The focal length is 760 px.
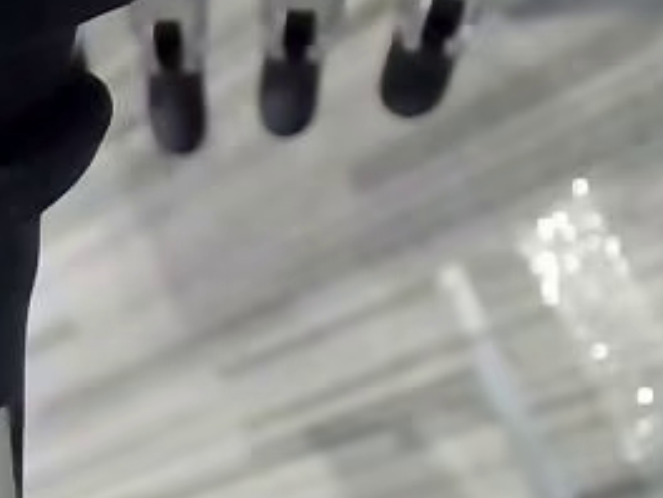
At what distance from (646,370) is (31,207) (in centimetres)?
56.1

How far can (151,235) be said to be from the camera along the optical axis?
0.707 m

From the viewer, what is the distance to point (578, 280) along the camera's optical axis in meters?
0.568

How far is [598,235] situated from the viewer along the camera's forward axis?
0.561 m

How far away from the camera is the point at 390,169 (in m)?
0.615

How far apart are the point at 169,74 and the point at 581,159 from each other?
1.566 ft

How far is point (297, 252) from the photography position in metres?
0.649

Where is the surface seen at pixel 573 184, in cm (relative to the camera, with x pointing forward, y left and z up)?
(56.6, -16.9, 4.5)

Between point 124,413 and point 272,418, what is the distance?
164 millimetres

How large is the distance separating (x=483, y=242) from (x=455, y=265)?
2.7cm

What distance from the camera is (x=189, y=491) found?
27.73 inches

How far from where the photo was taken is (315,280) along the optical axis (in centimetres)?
64.4

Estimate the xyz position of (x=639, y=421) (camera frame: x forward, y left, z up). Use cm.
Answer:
(55.9, -20.7, -11.8)

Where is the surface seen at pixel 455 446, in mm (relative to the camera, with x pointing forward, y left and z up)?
(606, -92, -152)

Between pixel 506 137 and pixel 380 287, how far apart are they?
15.1 centimetres

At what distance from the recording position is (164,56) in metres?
0.125

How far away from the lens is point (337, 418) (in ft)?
2.105

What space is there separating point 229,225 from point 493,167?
0.232 meters
